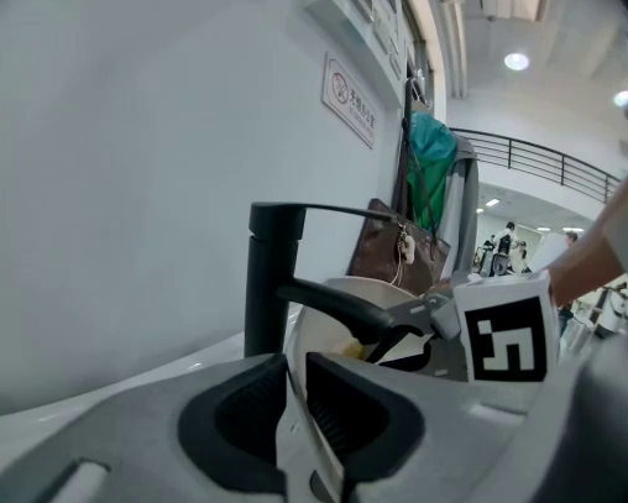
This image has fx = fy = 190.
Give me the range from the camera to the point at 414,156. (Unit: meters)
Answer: The depth is 0.550m.
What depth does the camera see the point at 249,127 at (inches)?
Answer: Roughly 7.7in.
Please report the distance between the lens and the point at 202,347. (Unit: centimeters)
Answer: That's 20.3cm.
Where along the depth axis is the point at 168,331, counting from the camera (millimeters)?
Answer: 164mm from the camera.
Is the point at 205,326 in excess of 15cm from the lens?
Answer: Yes
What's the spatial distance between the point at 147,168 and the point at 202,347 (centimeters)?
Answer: It's about 22.0cm.
